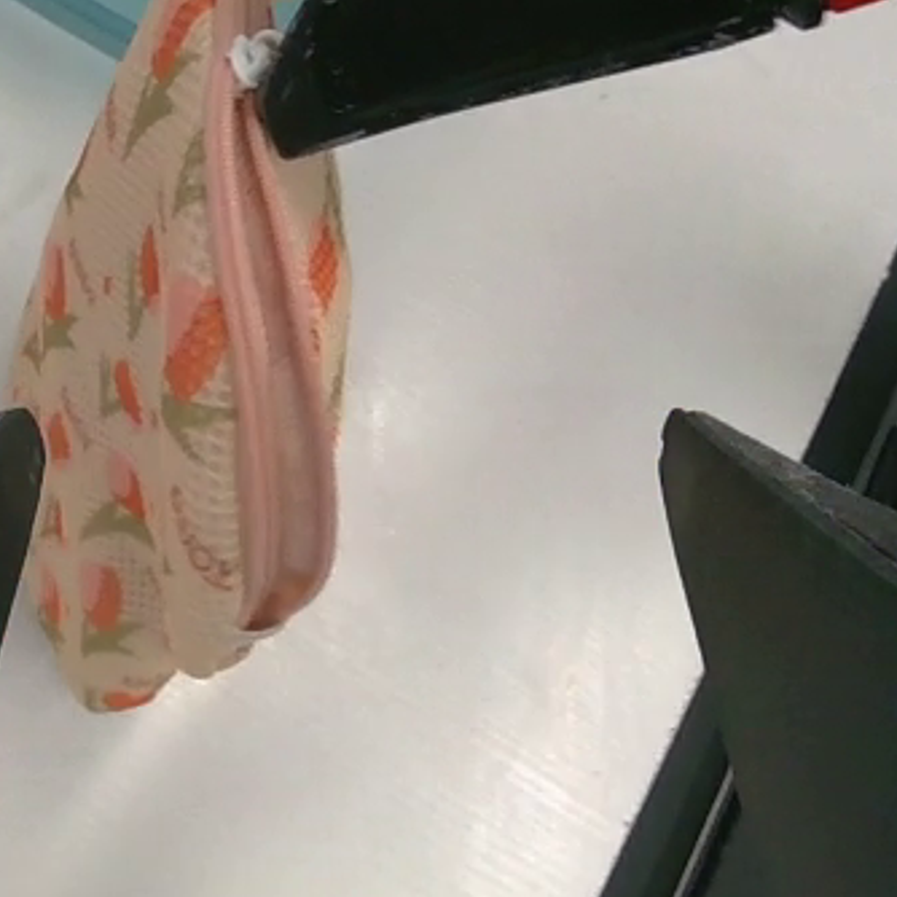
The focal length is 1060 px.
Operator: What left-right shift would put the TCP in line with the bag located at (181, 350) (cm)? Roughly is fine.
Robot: 3 cm left
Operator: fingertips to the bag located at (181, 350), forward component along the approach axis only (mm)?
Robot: 33 mm
